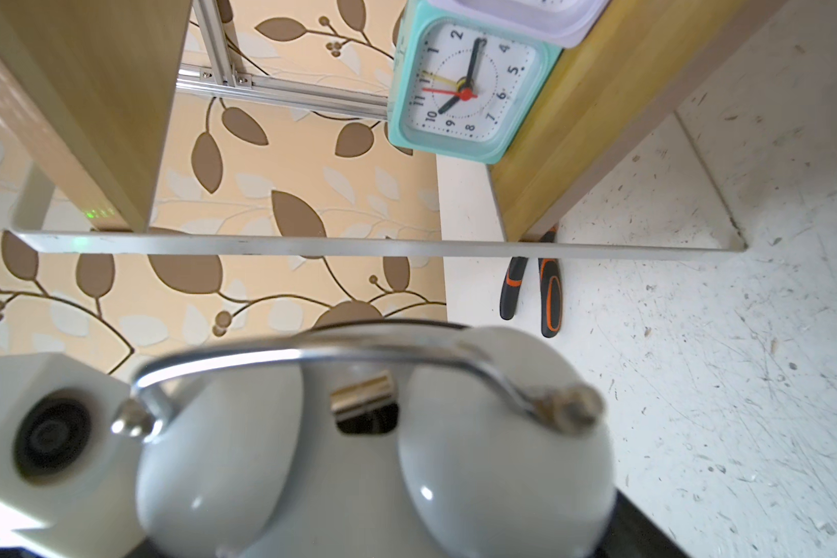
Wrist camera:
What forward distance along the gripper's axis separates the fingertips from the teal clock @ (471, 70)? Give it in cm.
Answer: 9.4 centimetres
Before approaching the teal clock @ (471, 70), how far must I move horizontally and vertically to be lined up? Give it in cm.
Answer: Right 2.7 centimetres and up 10.0 centimetres
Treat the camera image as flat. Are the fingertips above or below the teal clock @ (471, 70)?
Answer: Below
